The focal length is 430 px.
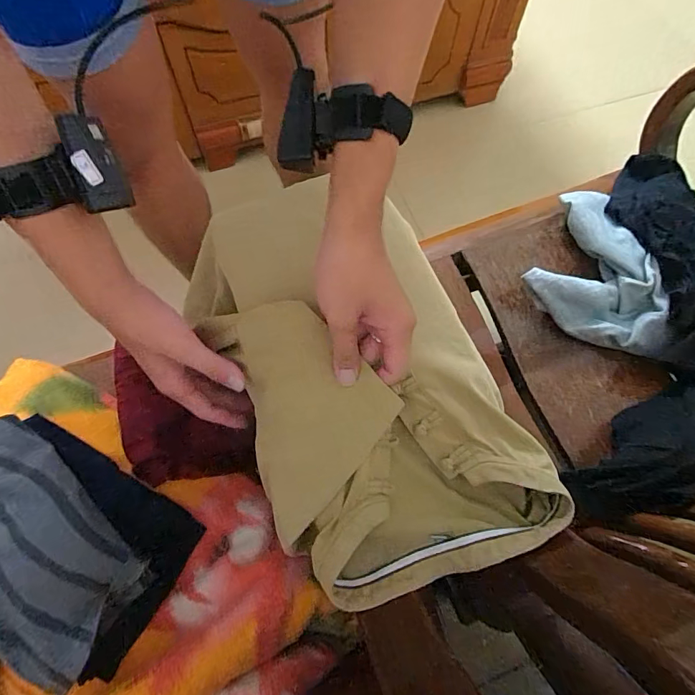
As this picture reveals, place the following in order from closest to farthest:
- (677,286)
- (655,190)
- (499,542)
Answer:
(499,542) → (677,286) → (655,190)

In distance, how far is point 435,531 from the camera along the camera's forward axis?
15.32 inches

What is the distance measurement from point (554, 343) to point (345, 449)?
0.479 m

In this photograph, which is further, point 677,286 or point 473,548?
point 677,286

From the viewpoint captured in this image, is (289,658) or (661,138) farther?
(661,138)

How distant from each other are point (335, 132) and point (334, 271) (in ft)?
0.331

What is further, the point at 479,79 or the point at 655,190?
the point at 479,79

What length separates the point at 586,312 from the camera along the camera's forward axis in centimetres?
67.5

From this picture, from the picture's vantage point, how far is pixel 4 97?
0.316 meters

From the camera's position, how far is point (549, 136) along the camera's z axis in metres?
1.838

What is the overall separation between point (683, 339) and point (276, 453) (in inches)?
24.27

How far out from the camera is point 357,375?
375mm

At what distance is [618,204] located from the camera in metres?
0.719

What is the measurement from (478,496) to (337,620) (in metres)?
0.236

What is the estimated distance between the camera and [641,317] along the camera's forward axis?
670 millimetres

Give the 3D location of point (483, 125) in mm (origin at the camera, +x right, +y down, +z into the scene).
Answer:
(603, -980, 1910)

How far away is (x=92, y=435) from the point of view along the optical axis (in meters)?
0.535

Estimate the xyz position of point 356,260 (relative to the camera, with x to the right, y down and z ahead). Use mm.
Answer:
(7, -66, 328)

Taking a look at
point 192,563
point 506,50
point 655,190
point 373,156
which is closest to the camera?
point 373,156

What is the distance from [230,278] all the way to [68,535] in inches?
11.77

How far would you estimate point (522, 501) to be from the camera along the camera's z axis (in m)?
0.398

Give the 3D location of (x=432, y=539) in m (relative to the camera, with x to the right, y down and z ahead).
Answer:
(0.076, 0.172, 0.388)

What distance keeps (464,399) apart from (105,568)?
381 mm
